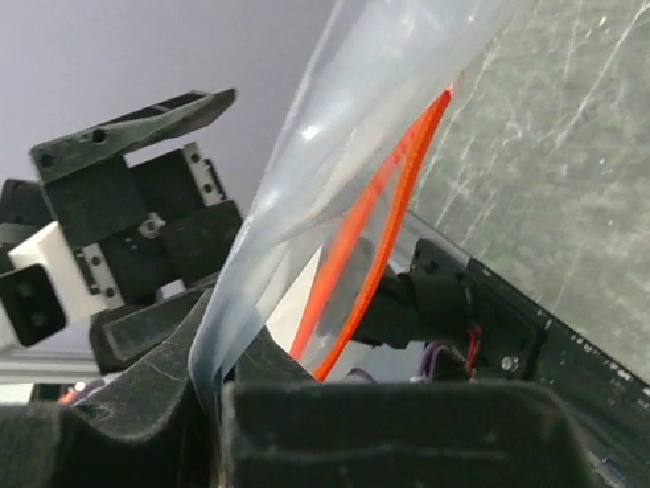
range to pixel (x=145, y=171)	12.9 inches.
pixel (x=237, y=4) distance from lens	25.9 inches.
which nearer pixel (x=267, y=49) or pixel (x=613, y=415)	Pixel (x=613, y=415).
distance from camera to pixel (x=408, y=218)	26.4 inches.
pixel (x=408, y=218) to pixel (x=457, y=232) straight line	3.8 inches.
lens-to-pixel (x=457, y=232) distance	23.0 inches.
